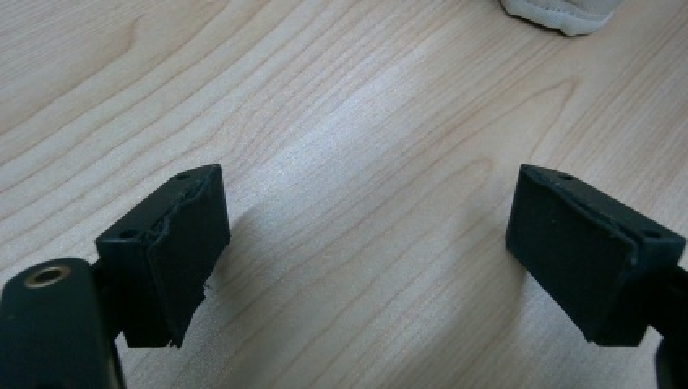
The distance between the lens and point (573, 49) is 13.1 centimetres.
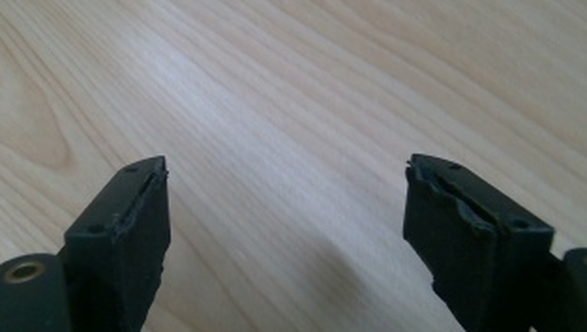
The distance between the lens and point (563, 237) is 14.8 centimetres.
